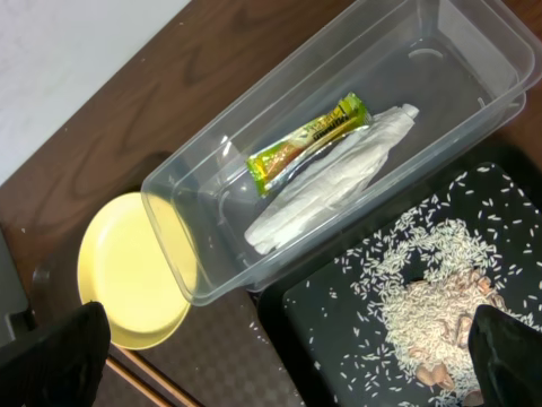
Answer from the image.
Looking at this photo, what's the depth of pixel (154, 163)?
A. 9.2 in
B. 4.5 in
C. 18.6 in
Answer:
C
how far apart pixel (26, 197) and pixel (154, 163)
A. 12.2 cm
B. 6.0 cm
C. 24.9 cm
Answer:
C
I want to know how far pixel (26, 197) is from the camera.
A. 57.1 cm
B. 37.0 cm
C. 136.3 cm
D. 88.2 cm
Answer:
A
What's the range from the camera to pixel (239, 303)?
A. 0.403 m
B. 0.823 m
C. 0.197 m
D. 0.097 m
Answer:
A
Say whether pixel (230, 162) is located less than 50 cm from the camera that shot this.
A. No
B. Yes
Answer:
B
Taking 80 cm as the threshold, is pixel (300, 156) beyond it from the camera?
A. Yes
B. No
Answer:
B
